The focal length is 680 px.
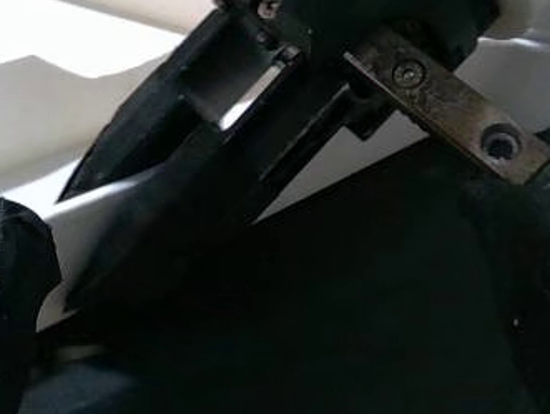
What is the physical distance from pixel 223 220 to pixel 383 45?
47 mm

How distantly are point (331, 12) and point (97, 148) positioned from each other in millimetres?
58

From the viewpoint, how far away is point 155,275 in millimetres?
144

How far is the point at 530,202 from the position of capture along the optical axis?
9.0cm

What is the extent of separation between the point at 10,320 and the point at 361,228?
0.123 m

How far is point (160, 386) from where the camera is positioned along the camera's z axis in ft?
0.485

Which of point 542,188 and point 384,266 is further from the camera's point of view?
point 384,266

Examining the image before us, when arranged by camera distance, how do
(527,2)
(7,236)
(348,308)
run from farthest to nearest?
(348,308) → (527,2) → (7,236)

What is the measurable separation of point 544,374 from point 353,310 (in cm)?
9.3

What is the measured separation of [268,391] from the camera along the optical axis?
16.4 cm

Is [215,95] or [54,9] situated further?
[54,9]

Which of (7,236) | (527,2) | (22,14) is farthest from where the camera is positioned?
(22,14)

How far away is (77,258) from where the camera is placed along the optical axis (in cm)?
13.9

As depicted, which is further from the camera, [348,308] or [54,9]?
[54,9]

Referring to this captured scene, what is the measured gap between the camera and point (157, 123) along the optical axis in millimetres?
140

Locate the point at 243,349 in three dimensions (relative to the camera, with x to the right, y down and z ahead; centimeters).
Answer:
(-0.8, 3.3, 16.0)

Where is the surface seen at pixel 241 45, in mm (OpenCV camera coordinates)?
(-7, -33, 136)

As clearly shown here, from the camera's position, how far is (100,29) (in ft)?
0.763

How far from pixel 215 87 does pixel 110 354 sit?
63 millimetres

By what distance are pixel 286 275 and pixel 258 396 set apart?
31 millimetres

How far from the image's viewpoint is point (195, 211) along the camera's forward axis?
0.135m

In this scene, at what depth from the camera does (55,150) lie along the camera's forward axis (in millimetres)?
181

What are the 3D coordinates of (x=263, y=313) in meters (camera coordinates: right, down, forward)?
(-0.003, 0.026, 0.166)
